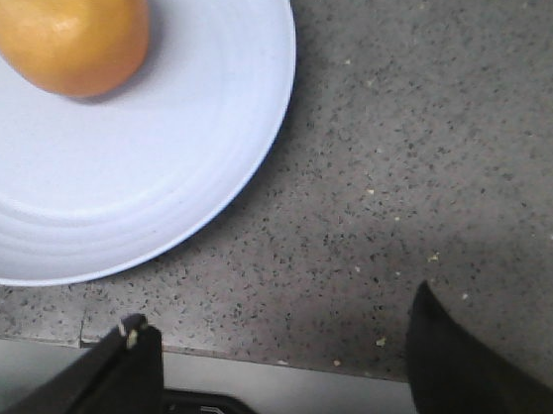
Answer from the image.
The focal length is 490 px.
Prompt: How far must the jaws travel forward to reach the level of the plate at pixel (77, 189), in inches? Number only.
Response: 5.6

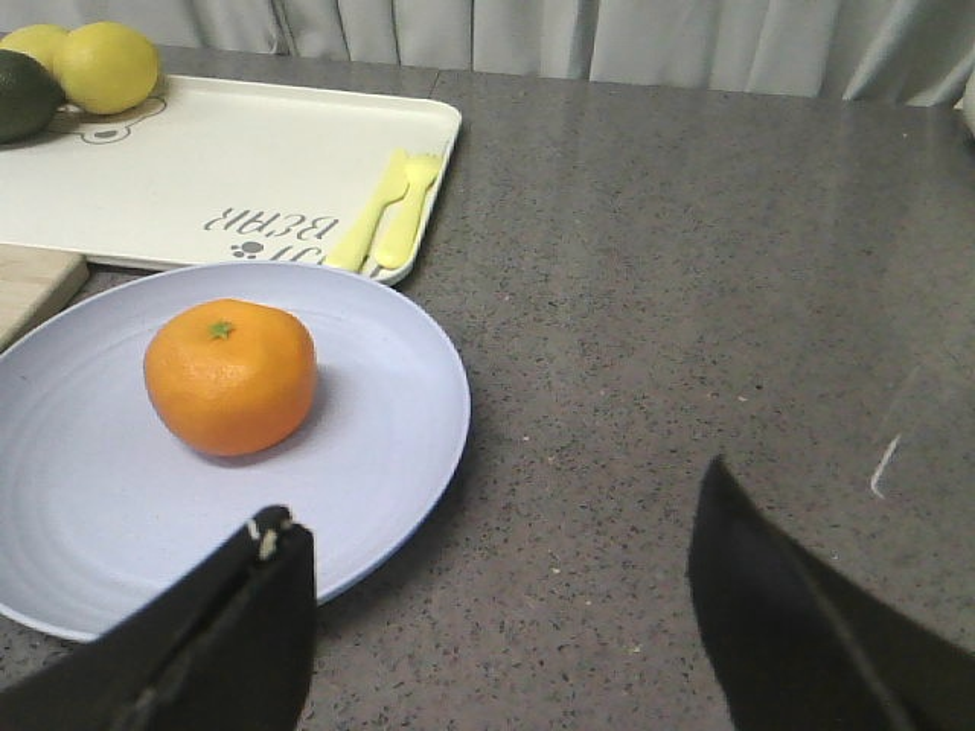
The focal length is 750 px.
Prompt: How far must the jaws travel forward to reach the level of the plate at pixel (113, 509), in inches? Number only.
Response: 7.3

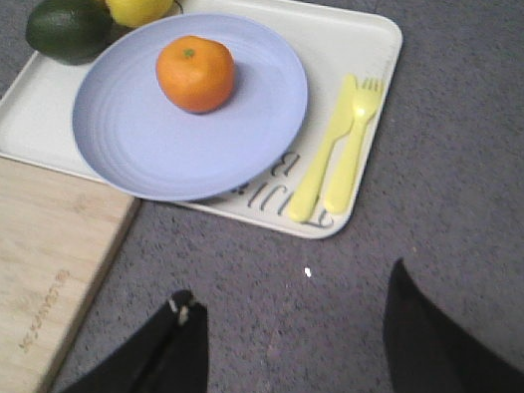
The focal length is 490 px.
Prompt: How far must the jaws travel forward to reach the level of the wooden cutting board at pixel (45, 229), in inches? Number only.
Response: 11.8

